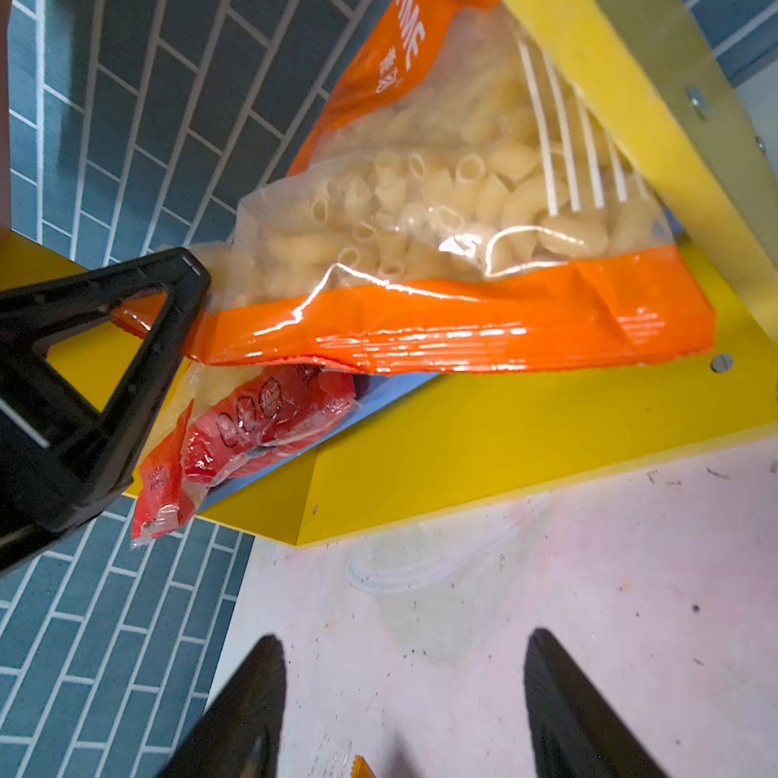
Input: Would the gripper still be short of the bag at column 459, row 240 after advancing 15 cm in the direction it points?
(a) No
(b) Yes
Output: (a)
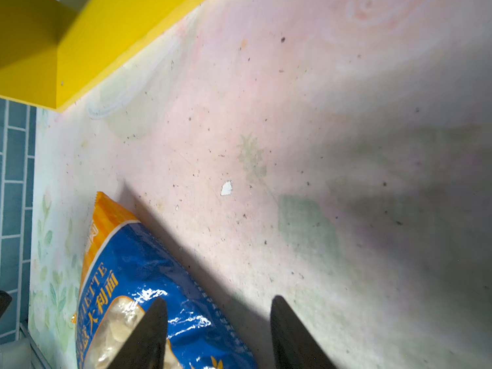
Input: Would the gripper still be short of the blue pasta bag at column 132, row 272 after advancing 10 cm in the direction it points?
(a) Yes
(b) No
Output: (b)
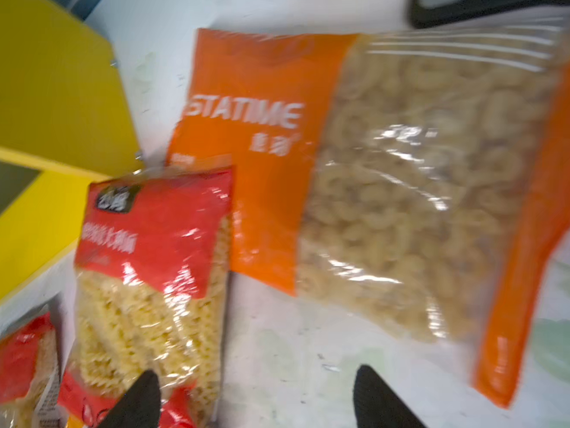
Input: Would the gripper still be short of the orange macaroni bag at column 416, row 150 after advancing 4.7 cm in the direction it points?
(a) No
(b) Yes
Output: (b)
